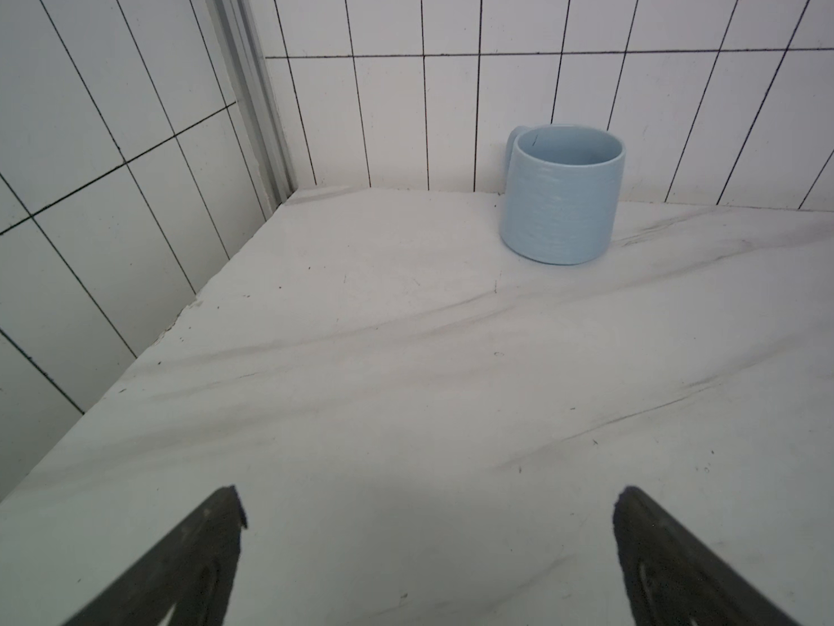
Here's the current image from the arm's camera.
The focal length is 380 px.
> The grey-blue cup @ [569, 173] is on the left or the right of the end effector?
right
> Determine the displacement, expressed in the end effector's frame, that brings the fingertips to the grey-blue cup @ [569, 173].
12.2 cm right, 3.0 cm up, 23.5 cm forward
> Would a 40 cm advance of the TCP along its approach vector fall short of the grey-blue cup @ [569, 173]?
no
